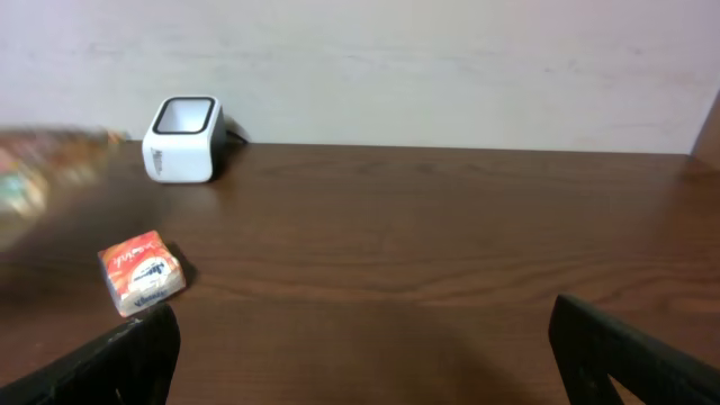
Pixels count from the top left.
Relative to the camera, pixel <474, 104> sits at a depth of 56.7 cm.
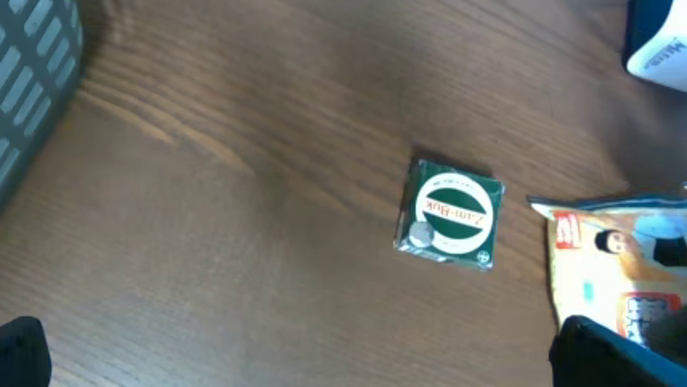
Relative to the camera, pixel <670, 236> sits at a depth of 40.7 cm.
